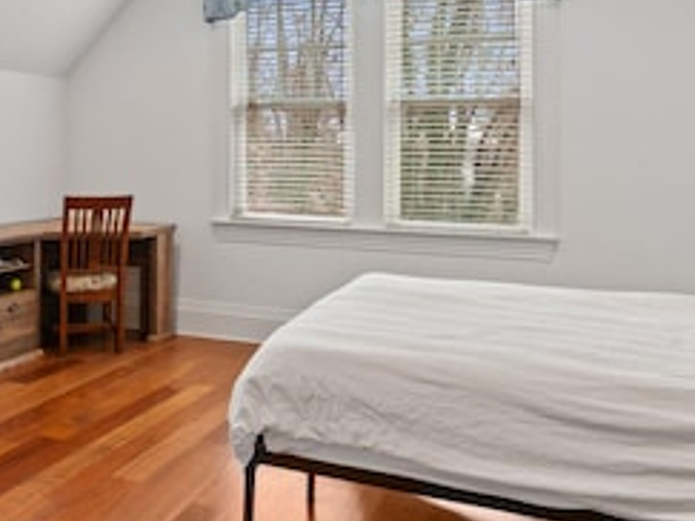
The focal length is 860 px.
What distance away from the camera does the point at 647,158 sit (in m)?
5.04

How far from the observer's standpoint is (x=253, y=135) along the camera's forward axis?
18.2ft

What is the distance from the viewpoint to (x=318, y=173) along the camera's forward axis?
18.0 ft

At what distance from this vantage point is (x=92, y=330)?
512cm

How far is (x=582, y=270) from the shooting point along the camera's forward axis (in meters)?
5.19

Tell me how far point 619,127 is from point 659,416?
3008 millimetres

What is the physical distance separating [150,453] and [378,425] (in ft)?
4.56

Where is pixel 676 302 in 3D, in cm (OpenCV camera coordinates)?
(118, 14, 369)

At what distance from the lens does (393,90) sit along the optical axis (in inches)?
208

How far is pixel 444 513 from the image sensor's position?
324 cm

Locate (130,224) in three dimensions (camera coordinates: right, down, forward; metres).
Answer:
(-1.39, -0.22, 5.37)

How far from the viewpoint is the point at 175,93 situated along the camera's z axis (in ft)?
18.3

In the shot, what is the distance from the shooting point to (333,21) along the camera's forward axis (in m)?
5.33

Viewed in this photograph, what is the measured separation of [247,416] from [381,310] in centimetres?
78

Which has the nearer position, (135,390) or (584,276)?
(135,390)

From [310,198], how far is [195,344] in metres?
1.17

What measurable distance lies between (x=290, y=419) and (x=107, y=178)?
3733 mm

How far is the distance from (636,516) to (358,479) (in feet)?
2.17

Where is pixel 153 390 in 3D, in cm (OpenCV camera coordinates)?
(-100, 66, 437)
